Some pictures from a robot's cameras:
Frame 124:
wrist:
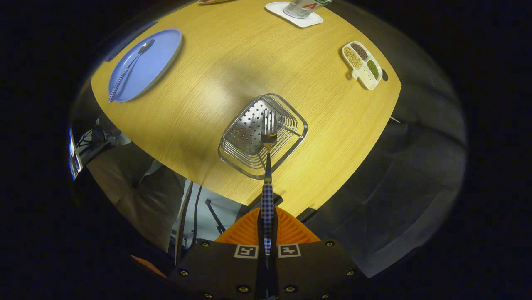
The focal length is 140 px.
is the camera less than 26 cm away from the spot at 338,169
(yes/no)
No

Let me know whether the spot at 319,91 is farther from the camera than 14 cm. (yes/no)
Yes

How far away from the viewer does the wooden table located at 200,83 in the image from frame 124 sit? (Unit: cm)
~18.4 cm

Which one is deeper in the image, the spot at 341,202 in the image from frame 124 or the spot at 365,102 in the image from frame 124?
The spot at 341,202 in the image from frame 124

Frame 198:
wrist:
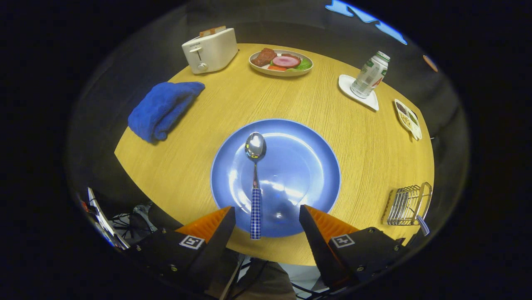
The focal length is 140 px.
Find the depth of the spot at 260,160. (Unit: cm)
~22.1 cm

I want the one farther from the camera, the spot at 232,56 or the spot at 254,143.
The spot at 232,56

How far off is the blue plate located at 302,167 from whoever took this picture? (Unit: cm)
~22.0 cm

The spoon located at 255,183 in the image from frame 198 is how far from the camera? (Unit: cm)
~20.7 cm

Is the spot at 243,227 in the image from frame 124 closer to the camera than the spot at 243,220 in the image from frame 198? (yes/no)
Yes

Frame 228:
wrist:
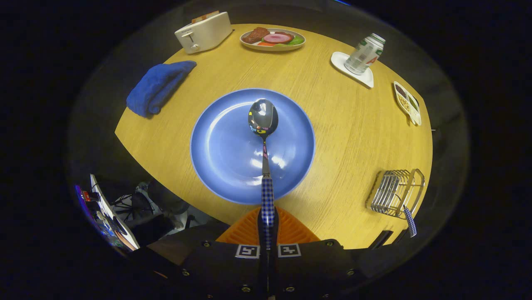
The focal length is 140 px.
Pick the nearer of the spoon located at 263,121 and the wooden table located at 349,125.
The spoon

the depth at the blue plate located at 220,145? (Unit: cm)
~22.2 cm

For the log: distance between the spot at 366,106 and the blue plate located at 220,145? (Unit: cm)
~33.7 cm

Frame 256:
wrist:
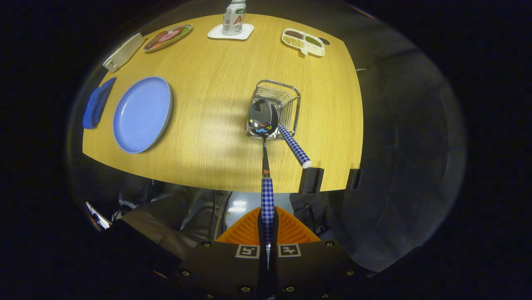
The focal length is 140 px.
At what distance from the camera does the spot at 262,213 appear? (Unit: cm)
~12.1 cm

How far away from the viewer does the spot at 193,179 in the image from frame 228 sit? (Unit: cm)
~22.5 cm

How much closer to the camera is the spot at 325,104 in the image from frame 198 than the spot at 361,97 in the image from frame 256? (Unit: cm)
7.5 cm

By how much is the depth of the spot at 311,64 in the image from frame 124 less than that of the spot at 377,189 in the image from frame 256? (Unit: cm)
15.7 cm

